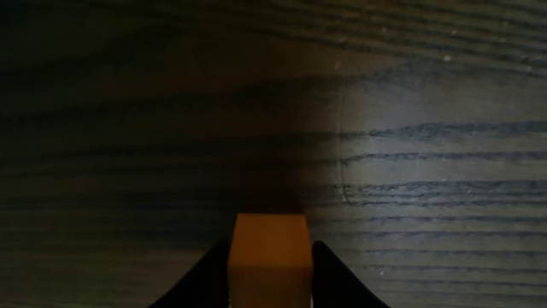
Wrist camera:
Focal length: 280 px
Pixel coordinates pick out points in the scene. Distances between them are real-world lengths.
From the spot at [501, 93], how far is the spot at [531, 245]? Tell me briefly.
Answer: Just about 60 mm.
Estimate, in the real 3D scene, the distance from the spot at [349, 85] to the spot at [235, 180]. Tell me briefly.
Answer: ~47 mm
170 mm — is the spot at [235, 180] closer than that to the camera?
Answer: yes
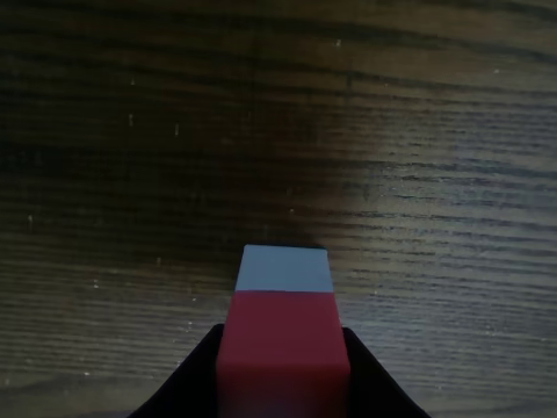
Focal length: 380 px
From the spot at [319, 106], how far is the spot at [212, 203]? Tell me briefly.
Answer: Just about 43 mm.
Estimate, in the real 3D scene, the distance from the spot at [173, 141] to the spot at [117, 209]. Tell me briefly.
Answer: ~29 mm
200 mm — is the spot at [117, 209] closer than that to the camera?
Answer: yes
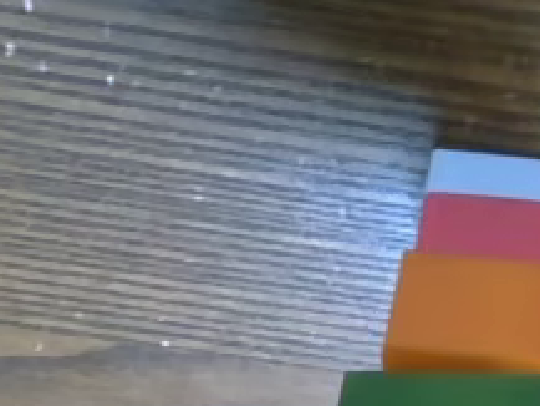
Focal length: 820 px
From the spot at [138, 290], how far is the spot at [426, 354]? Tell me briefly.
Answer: Just about 110 mm.
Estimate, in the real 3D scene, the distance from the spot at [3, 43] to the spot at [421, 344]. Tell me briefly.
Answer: ~118 mm
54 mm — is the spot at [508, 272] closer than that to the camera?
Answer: no
